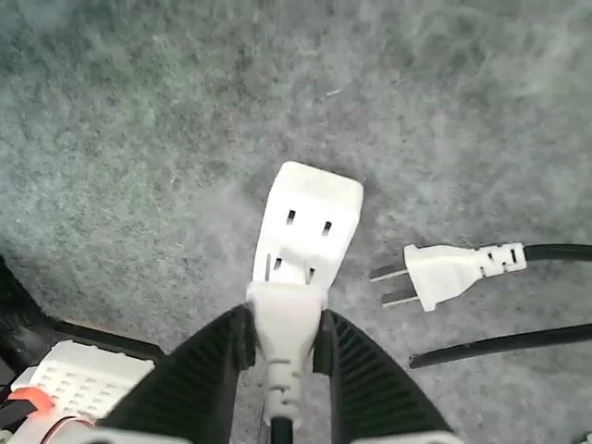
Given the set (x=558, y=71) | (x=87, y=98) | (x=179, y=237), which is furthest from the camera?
(x=179, y=237)

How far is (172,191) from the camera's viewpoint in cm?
16.7

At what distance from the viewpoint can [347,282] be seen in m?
0.18

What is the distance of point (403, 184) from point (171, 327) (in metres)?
0.14

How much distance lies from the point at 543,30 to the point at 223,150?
10.7cm

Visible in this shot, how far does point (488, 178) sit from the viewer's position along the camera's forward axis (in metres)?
0.14

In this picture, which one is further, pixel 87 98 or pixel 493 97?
pixel 87 98

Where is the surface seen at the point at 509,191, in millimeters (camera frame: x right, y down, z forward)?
(72, -11, 146)

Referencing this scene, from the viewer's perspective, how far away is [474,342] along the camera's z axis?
18.8 cm

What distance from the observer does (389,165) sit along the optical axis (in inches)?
5.78

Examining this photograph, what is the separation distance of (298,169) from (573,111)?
3.44 inches

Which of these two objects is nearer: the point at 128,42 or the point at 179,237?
the point at 128,42

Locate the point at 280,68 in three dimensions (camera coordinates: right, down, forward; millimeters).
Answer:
(-8, -49, 134)

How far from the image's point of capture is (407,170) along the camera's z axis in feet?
0.48

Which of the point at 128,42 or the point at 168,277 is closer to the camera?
the point at 128,42

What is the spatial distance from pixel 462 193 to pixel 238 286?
0.10 meters

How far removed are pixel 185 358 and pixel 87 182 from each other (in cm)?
10.9

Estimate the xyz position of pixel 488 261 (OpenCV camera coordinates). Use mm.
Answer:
(68, 14, 154)

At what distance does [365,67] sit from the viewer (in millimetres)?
130

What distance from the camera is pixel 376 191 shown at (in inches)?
6.05

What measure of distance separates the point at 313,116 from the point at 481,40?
0.06 meters

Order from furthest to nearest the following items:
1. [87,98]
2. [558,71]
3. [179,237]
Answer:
[179,237] > [87,98] > [558,71]

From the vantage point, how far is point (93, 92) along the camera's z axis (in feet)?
0.49
